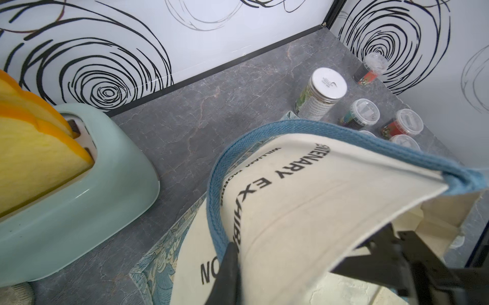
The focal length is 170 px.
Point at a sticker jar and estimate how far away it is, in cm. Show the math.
Pixel: (325, 90)
Opposite edges: (305, 87), (334, 104)
Apparent size = sqrt((334 - 305)**2 + (104 - 87)**2) = 34 px
True size ~ 7.3 cm
Depth = focal length * true size / apparent size = 170 * 7.3 / 34 = 36.5 cm
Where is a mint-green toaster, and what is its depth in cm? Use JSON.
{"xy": [51, 231], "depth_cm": 18.3}
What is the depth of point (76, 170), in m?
0.19
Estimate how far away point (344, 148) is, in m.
0.14
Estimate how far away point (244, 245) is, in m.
0.09
